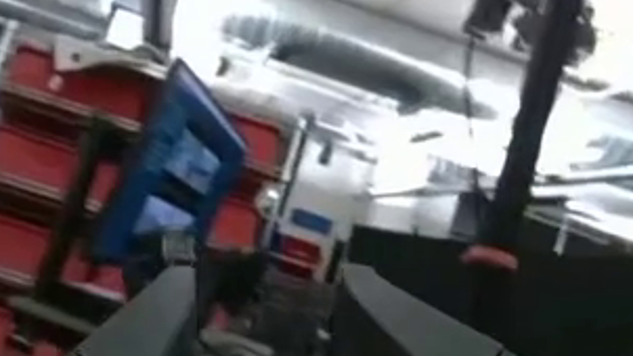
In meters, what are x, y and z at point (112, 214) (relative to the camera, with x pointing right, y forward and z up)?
(-0.392, 1.256, -0.070)

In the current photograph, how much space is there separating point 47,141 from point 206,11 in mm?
2493

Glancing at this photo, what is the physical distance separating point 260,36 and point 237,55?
0.841 feet

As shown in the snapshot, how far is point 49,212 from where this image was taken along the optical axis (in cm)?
241.0

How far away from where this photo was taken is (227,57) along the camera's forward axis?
5006 millimetres

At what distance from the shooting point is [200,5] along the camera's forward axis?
4.660 m

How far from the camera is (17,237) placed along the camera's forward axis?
2.370 meters

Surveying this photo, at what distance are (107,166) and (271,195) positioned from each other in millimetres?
1202

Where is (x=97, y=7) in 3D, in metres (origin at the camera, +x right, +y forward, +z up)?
(-1.594, 4.754, 1.247)

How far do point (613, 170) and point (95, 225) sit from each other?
16.468 ft

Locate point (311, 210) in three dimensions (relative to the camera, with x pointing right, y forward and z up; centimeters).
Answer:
(-6.0, 494.7, -23.3)

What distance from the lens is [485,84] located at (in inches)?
189.91

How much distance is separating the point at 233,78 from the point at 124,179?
3.843 meters

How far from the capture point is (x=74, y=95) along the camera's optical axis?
2407 mm

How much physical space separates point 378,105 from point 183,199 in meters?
3.781

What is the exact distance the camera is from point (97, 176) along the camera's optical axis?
141.1 centimetres

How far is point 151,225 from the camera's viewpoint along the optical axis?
1.419 metres

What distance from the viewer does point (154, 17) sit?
3.727 m
